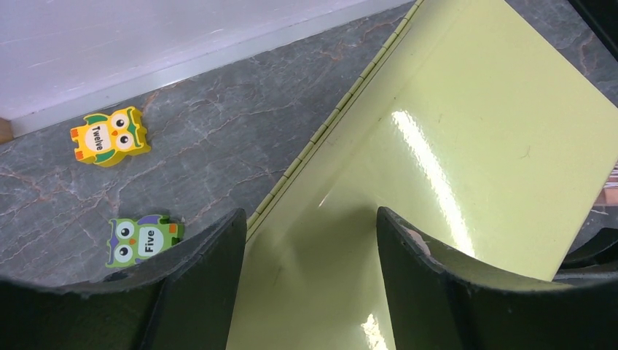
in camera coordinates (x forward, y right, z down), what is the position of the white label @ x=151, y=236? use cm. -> 31.4, -16.3, 6.1
